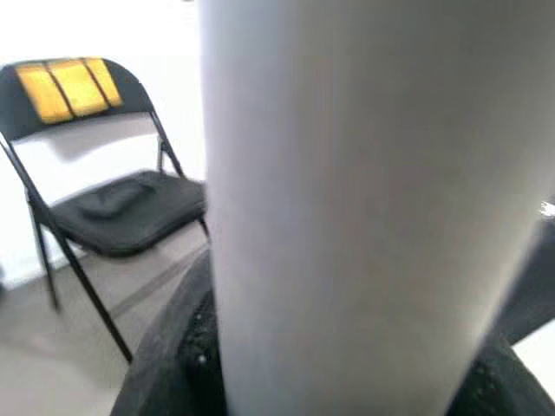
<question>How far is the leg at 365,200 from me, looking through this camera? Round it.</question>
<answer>About 5 centimetres from the camera.</answer>
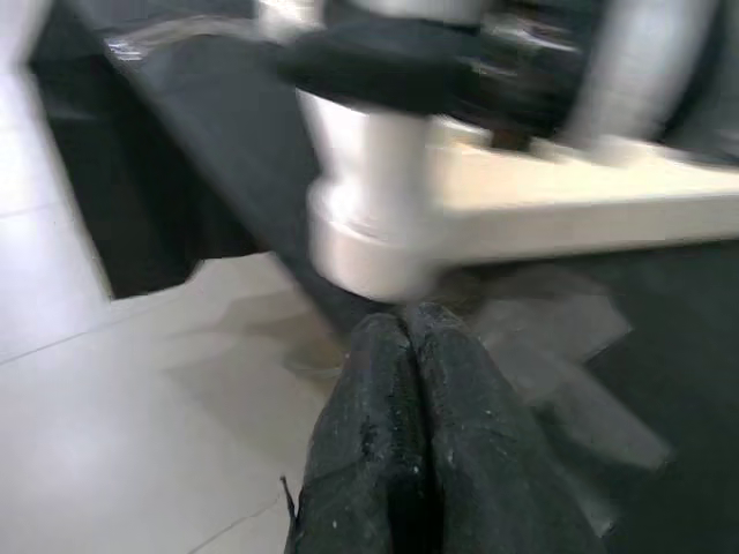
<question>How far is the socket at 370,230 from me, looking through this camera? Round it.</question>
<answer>About 21 centimetres from the camera.</answer>
